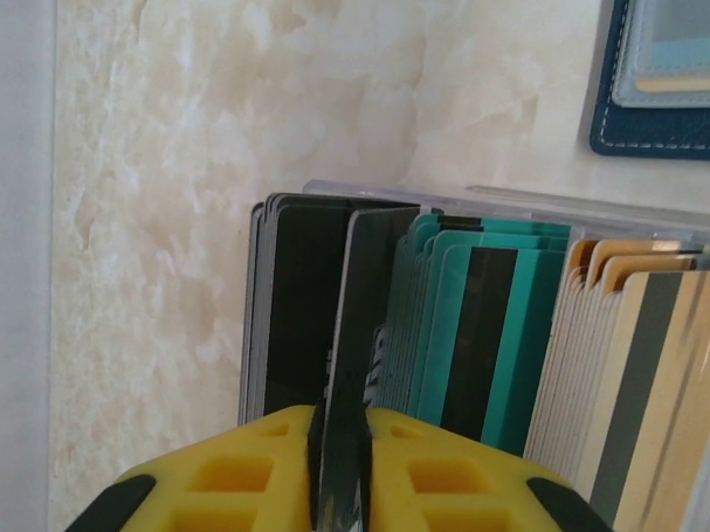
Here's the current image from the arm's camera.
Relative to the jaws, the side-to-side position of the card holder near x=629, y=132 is 79 mm right.
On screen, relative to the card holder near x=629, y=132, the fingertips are lower.
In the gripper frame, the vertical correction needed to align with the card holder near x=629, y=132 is 49 mm up.
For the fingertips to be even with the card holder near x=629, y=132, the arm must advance 59 mm.
